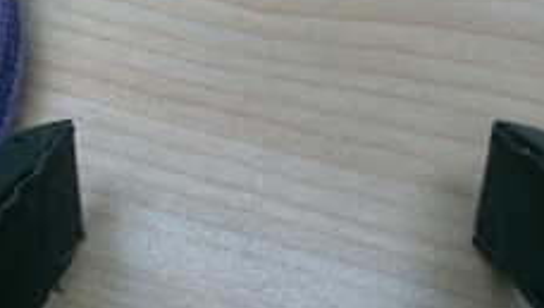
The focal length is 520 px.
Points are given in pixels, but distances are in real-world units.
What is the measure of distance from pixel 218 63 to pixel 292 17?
0.072 feet

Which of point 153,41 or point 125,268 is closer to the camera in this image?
point 125,268

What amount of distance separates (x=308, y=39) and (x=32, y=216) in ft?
0.248

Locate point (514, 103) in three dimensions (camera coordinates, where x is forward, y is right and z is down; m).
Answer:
(0.118, 0.053, -0.011)

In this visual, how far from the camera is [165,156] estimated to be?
0.356 feet

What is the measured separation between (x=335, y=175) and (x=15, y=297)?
0.064m

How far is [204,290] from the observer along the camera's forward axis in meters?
0.098

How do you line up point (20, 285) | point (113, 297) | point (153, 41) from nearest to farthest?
point (20, 285), point (113, 297), point (153, 41)

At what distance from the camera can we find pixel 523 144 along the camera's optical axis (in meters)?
0.082

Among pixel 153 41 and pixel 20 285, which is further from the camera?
pixel 153 41

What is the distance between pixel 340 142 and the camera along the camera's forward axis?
0.112 m

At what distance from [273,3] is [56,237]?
0.077m

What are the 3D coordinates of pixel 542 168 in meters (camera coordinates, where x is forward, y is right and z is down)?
(0.076, 0.038, 0.002)

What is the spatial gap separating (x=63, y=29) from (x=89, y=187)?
0.041 m

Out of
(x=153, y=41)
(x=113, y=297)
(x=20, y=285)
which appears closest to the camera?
(x=20, y=285)

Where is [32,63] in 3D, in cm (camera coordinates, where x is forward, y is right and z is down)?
(11.6, -5.6, -2.1)

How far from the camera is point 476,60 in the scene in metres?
0.122

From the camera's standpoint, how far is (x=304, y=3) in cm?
12.7

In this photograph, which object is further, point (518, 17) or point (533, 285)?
point (518, 17)

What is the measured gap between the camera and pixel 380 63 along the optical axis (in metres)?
0.121

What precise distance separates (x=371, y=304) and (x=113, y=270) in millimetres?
49

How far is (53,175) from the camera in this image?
7.7 cm

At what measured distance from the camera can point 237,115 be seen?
11.3 centimetres
